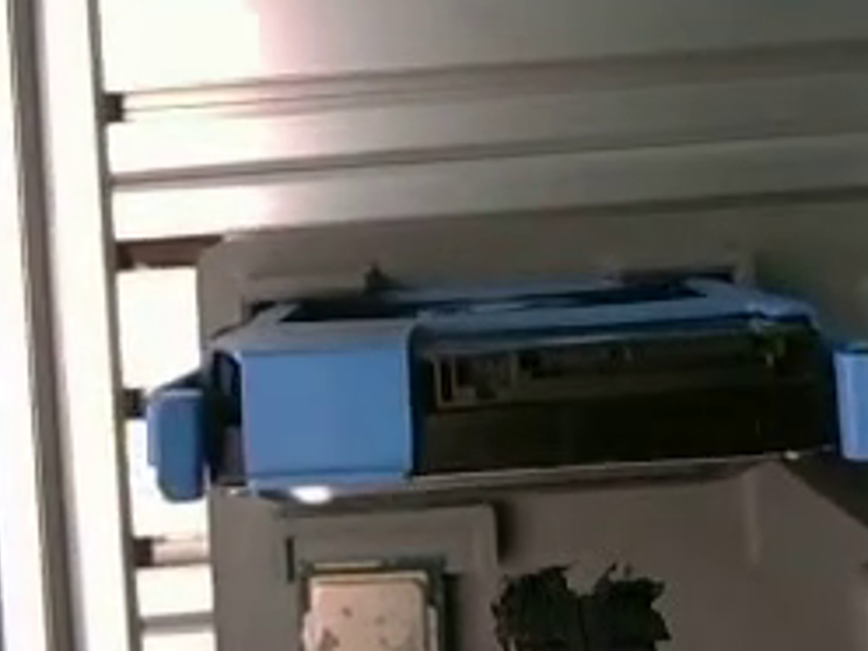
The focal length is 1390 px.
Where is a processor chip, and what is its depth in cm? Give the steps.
Pixel: (369, 617)
Opposite edges: (302, 637), (439, 637)
Size in pixels = 439 - 302 = 137 px
Actual size ≈ 3.4 cm
Distance = focal length × actual size / size in pixels = 1390 × 3.4 / 137 = 34.5 cm
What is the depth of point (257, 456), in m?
0.213
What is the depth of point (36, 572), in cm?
36.7
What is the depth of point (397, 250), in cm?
36.8
